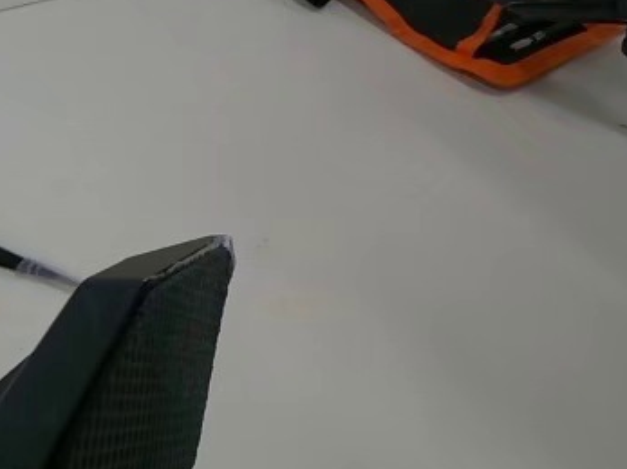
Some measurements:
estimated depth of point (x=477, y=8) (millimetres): 349
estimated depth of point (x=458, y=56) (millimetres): 321
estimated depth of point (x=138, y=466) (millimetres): 74
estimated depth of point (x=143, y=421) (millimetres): 75
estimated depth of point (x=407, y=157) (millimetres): 274
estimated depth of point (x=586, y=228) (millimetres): 254
